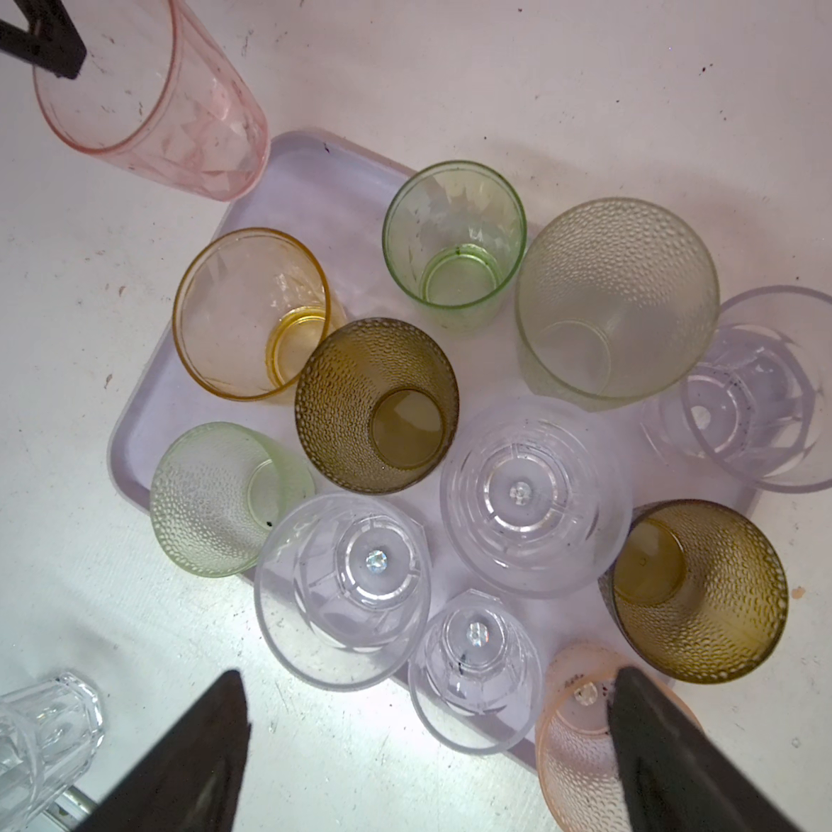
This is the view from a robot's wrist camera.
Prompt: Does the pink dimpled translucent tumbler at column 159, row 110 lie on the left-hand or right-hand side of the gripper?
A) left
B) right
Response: A) left

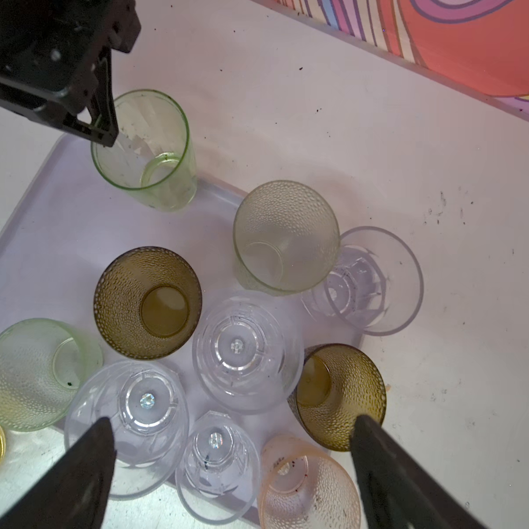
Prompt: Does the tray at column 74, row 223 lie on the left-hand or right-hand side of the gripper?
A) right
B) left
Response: B) left

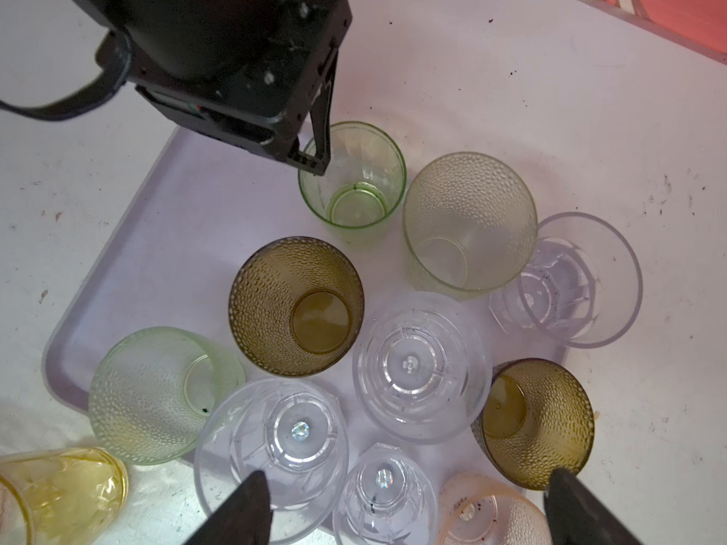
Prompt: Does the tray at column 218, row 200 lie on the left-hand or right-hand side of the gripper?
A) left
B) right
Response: A) left

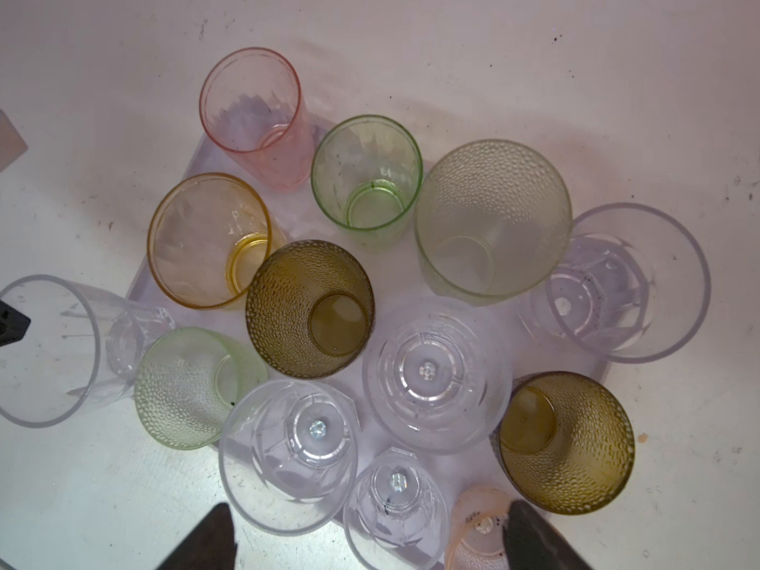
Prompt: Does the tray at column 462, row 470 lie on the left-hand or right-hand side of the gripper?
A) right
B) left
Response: A) right

